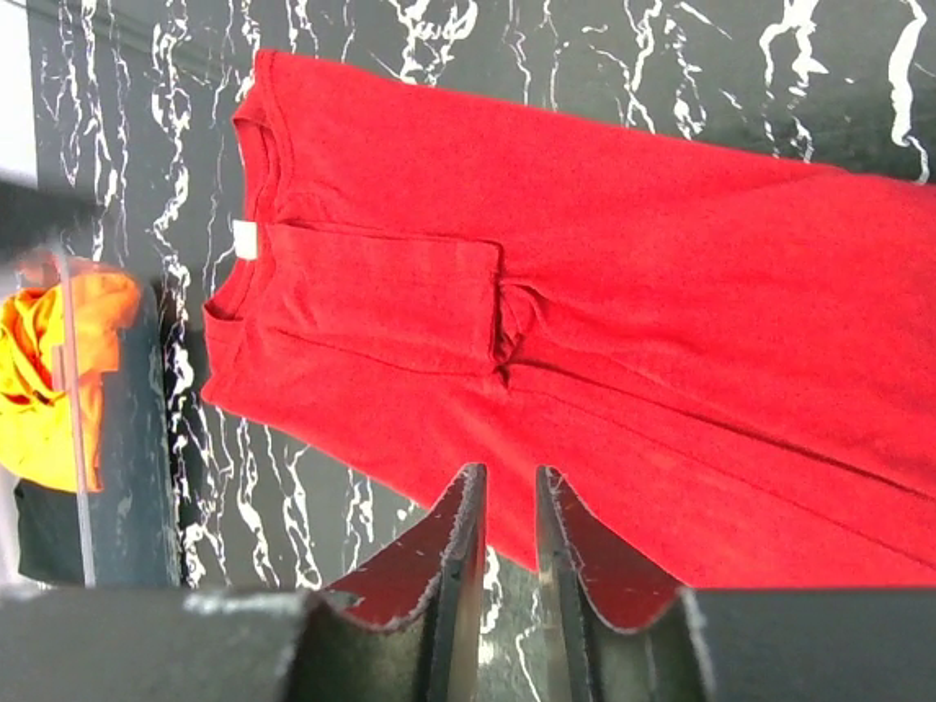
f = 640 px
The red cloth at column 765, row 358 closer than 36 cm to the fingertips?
Yes.
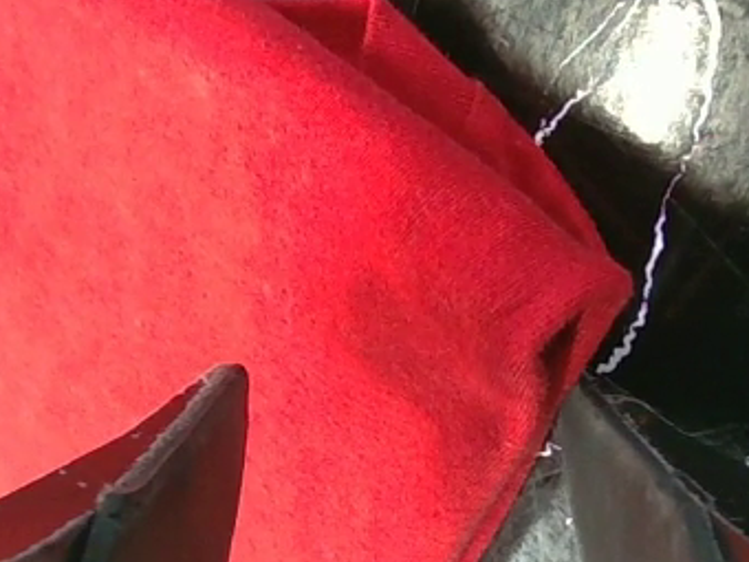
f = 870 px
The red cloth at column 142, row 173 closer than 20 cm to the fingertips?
Yes.
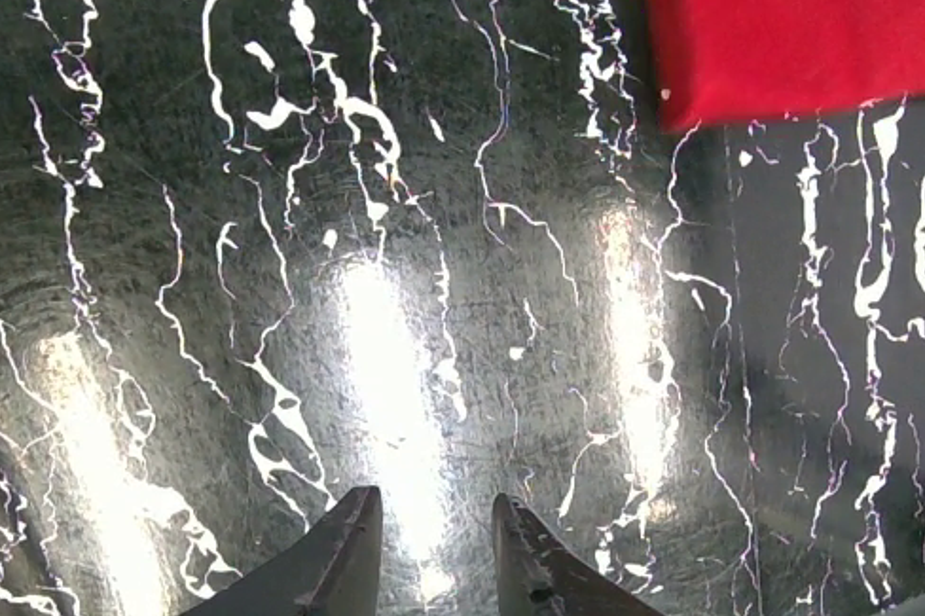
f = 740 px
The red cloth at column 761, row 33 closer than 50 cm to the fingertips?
Yes.
